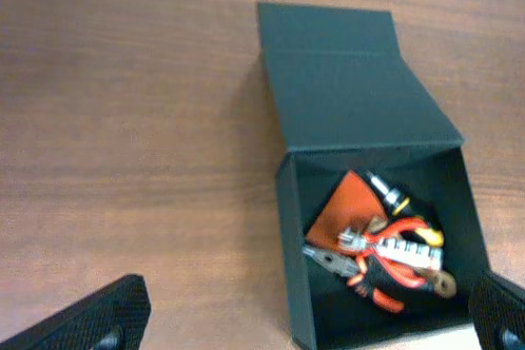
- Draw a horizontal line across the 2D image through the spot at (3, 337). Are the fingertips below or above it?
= above
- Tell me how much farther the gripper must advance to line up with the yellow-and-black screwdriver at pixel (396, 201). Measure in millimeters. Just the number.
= 277
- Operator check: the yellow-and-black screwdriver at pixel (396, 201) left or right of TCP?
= right
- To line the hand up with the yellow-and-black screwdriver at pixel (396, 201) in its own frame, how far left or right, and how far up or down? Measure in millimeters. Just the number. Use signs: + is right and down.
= 101, 139
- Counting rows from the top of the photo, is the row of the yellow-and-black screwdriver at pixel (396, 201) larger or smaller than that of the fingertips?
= smaller
